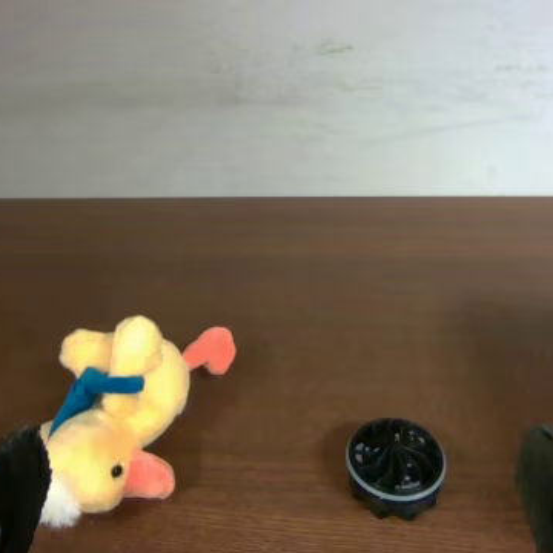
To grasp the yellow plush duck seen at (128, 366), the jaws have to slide left.
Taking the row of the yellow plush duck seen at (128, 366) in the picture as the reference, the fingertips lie below it.
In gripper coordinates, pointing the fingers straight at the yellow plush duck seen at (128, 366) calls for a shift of 8.8 centimeters to the left and 9.4 centimeters down.
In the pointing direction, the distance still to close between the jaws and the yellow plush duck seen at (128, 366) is 15.6 centimeters.
